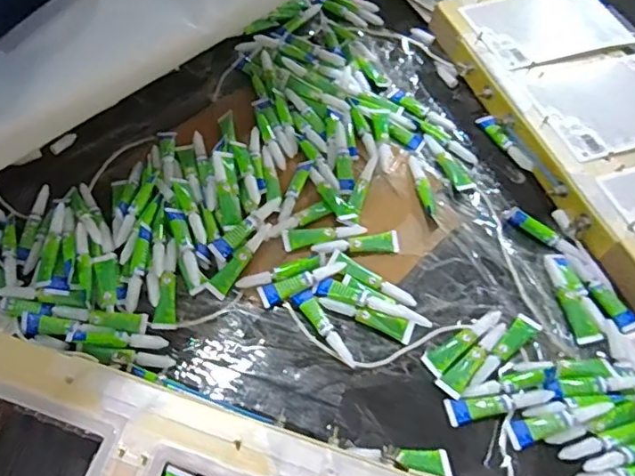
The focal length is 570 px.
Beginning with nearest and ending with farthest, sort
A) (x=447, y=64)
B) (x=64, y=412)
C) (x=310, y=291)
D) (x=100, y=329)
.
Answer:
(x=64, y=412) → (x=100, y=329) → (x=310, y=291) → (x=447, y=64)

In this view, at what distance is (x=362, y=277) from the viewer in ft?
1.716

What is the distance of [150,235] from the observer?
499 mm

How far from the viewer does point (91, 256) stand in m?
0.483

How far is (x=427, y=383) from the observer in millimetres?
495

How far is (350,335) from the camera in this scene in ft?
1.650

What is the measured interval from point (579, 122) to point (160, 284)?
1.484ft

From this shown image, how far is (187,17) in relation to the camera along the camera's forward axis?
1.508ft

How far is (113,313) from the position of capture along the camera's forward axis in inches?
18.41

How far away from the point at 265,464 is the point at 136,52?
0.330 m

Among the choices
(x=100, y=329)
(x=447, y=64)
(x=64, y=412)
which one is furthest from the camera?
(x=447, y=64)

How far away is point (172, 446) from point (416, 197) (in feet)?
1.095

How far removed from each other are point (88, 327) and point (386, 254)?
0.909ft

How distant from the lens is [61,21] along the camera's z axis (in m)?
0.409

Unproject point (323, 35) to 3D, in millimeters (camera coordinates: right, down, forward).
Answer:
(6, -253, 703)

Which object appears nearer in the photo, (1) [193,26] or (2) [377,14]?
(1) [193,26]

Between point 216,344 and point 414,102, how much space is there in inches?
14.22

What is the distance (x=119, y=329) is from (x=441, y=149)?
37.7 centimetres

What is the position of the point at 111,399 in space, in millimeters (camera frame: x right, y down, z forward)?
(-153, 120, 407)

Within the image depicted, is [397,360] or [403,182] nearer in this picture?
[397,360]

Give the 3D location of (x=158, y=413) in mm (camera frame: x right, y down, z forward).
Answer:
(-117, 129, 407)

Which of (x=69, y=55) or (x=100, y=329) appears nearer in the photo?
(x=69, y=55)

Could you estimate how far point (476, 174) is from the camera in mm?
616
